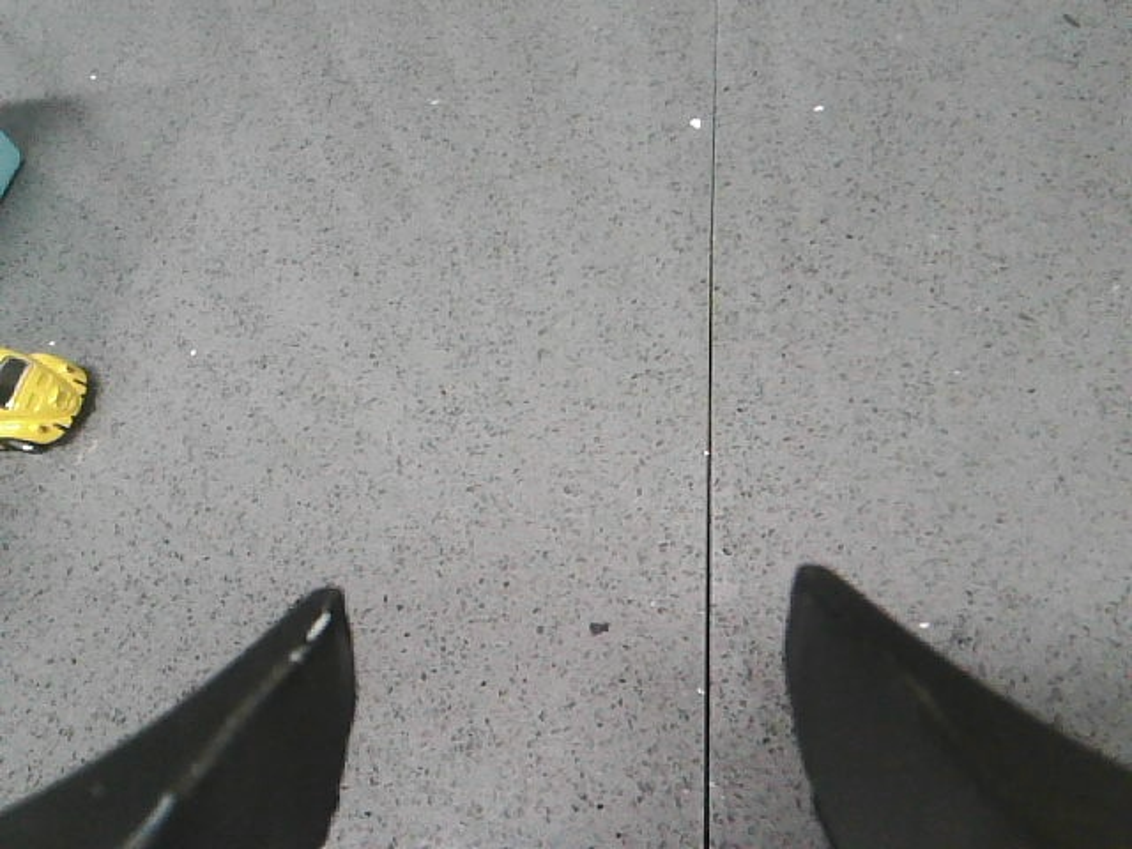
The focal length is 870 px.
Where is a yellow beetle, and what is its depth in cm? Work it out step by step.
Location: (41, 384)
Edges: (44, 354), (44, 448)
Apparent size = 448 - 354 = 94 px
Physical size ≈ 4.4 cm
Depth = focal length * physical size / apparent size = 870 * 4.4 / 94 = 40.7 cm
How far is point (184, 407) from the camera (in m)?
0.419
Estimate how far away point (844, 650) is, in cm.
9.3
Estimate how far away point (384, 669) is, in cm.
33.4
